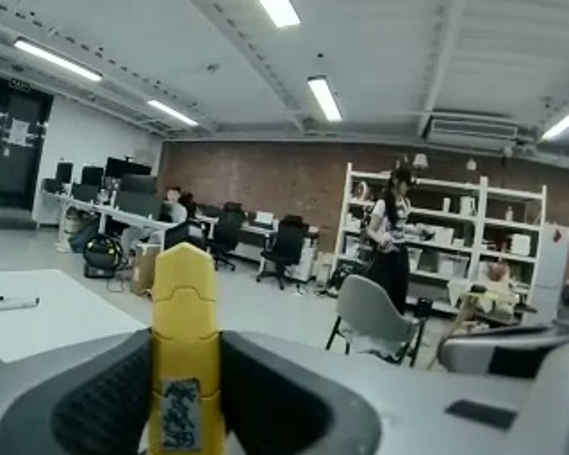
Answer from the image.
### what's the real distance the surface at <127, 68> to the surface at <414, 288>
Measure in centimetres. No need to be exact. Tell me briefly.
The surface at <127, 68> and the surface at <414, 288> sit about 557 cm from each other.

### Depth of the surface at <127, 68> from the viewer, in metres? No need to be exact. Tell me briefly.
Looking through the camera, the surface at <127, 68> is about 3.30 m away.

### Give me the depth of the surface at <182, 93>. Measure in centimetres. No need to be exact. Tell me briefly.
In this image, the depth of the surface at <182, 93> is roughly 436 cm.

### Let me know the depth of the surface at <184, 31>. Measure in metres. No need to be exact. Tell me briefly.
The surface at <184, 31> has a depth from the camera of 2.49 m.

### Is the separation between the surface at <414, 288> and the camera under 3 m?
no

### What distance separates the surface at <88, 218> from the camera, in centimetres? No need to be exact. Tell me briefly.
From the lens, the surface at <88, 218> is about 351 cm away.

